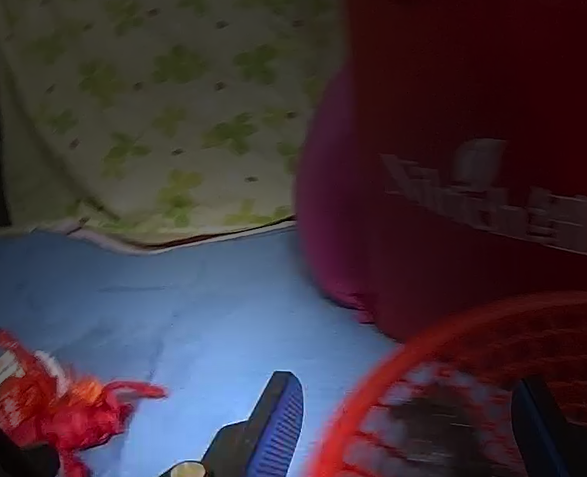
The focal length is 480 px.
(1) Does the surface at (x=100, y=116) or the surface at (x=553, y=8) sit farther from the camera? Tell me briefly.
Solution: It would be the surface at (x=100, y=116).
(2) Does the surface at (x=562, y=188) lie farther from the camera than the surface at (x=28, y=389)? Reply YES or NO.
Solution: NO
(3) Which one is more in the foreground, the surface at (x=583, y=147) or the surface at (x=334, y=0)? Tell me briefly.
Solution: Closer: the surface at (x=583, y=147)
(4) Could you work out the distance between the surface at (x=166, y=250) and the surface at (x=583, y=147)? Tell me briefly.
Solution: Roughly 28.2in in a straight line.
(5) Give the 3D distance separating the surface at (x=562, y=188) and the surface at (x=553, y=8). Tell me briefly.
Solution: Just about 3.7in.
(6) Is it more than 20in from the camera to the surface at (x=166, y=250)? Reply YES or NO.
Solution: YES
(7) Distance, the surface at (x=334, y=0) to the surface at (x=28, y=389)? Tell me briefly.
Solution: Roughly 30.1in in a straight line.
